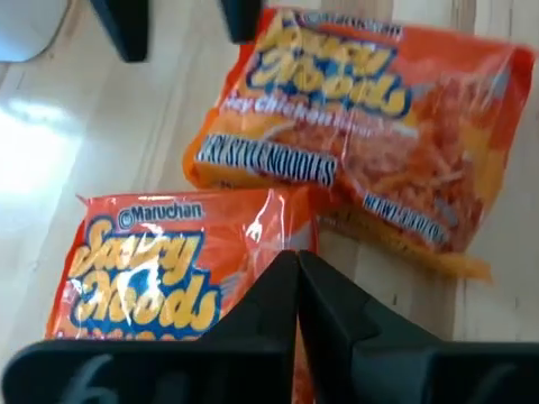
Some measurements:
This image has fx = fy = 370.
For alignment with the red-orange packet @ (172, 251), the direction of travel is left.
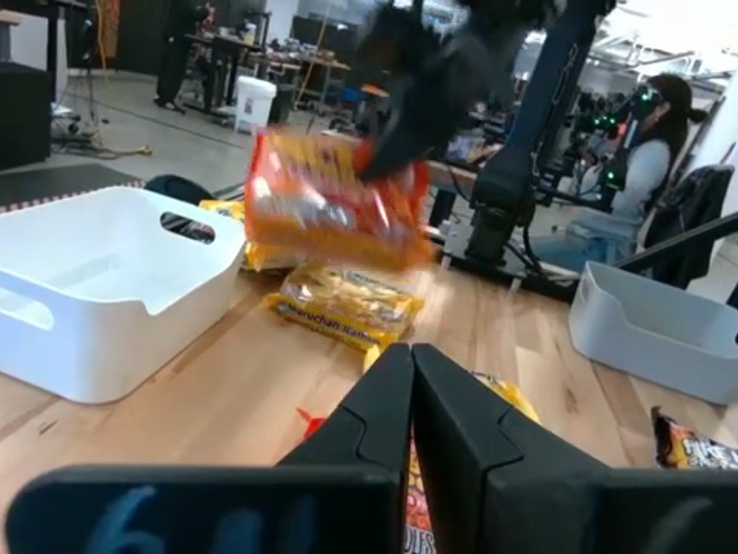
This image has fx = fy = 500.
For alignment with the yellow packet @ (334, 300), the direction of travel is left.
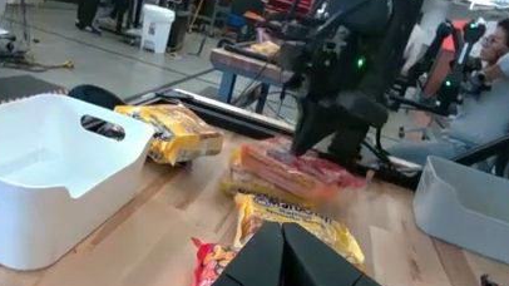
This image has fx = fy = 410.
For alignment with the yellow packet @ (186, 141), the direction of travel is left.
